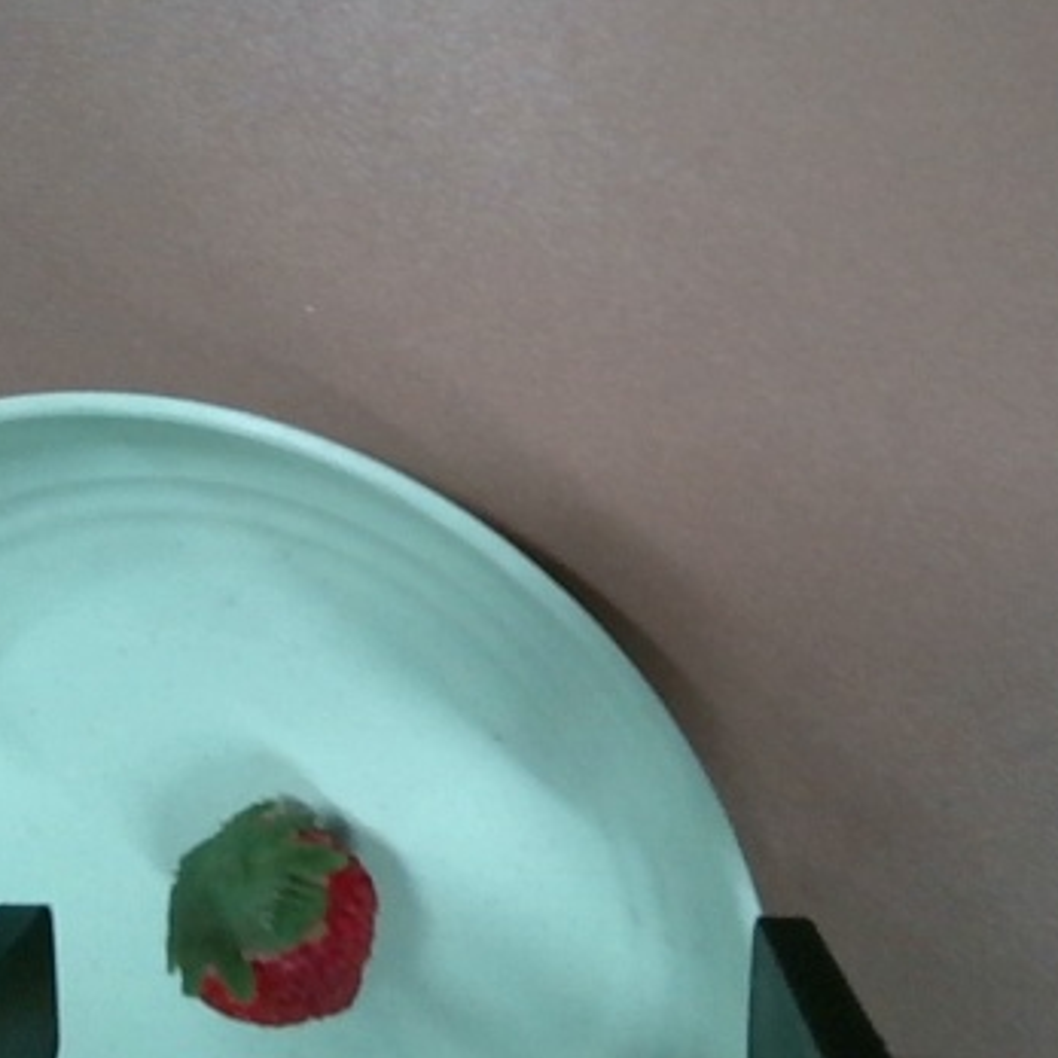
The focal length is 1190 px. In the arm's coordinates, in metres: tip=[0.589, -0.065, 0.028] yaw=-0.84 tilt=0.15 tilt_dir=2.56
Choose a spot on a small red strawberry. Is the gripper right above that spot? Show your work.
Small red strawberry: at (269, 940)
Where the gripper would land: (442, 889)
Offset right in the picture ≈ -0.021 m
Offset up in the picture ≈ 0.003 m
Picture right, in the arm's axes = (cos(yaw), sin(yaw)) = (cos(-0.84), sin(-0.84)) = (0.667, -0.745)
Picture up, in the arm's axes = (-sin(yaw), cos(yaw)) = (0.745, 0.667)
Move = offset right × picture right + offset up × picture up = -0.021 × (0.667, -0.745) + 0.003 × (0.745, 0.667) = (-0.012, 0.018) m
Target = tip + move = (0.589, -0.065) + (-0.012, 0.018) = (0.577, -0.047) m
Length of the move = √((-0.012)² + 0.018²) = 0.022 m
Lined up (within 0.02 m)? 0.022 ≥ 0.02, so no
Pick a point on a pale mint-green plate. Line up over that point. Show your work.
Pale mint-green plate: at (19, 641)
Where the gripper would land: (442, 889)
Offset right in the picture ≈ -0.072 m
Offset up in the picture ≈ 0.041 m
Picture right, in the arm's axes = (cos(yaw), sin(yaw)) = (cos(-0.84), sin(-0.84)) = (0.667, -0.745)
Picture up, in the arm's axes = (-sin(yaw), cos(yaw)) = (0.745, 0.667)
Move = offset right × picture right + offset up × picture up = -0.072 × (0.667, -0.745) + 0.041 × (0.745, 0.667) = (-0.017, 0.081) m
Target = tip + move = (0.589, -0.065) + (-0.017, 0.081) = (0.572, 0.016) m
Length of the move = √((-0.017)² + 0.081²) = 0.083 m
Already lined up (within 0.02 m)? 0.083 ≥ 0.02, so no
